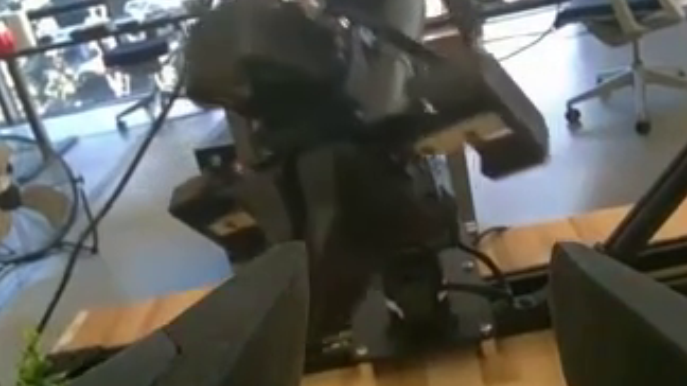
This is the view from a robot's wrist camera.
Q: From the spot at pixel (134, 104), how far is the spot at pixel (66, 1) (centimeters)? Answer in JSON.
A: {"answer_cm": 76.9}
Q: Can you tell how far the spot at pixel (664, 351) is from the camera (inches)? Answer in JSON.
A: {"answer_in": 2.8}
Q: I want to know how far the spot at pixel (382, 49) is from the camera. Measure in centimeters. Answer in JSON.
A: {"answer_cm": 30.1}
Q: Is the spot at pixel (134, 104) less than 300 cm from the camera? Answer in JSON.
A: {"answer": false}
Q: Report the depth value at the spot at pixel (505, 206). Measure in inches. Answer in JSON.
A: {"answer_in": 98.4}
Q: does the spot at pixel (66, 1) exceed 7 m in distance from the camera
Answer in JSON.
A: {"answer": false}
